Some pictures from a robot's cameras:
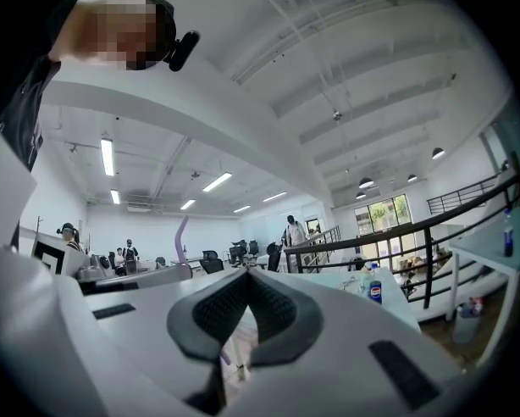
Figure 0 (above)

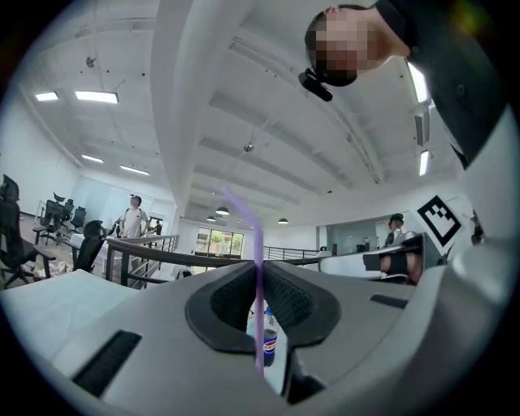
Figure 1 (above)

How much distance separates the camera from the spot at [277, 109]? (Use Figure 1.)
2.17 m
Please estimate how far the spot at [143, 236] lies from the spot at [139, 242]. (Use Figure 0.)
0.37 m
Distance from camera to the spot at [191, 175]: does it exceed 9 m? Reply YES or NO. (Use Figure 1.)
NO
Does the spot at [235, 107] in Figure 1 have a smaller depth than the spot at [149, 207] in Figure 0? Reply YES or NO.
YES
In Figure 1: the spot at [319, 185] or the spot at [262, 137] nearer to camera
The spot at [262, 137]
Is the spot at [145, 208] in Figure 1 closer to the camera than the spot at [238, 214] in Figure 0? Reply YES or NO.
YES
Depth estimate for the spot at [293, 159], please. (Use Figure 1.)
3.89 m
